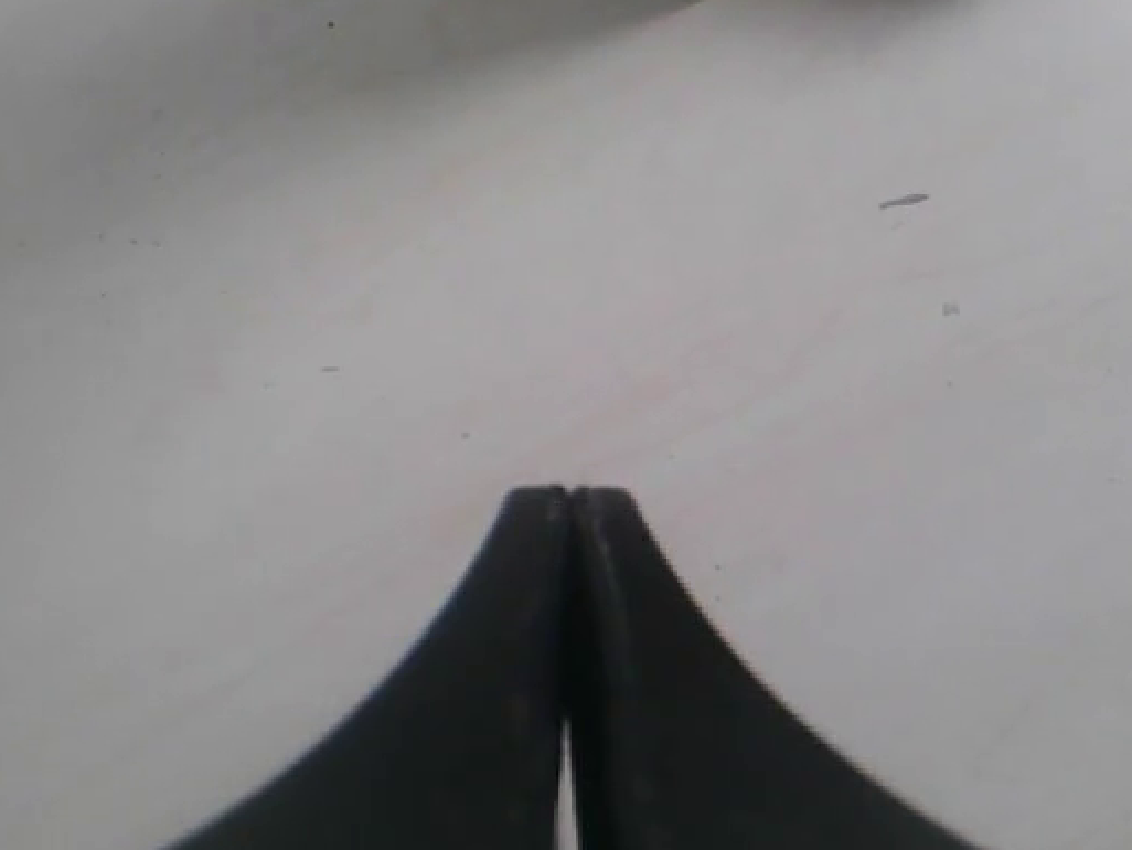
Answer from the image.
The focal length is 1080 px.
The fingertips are 17cm off the table.
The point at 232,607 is 0cm above the table.
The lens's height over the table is 29cm.
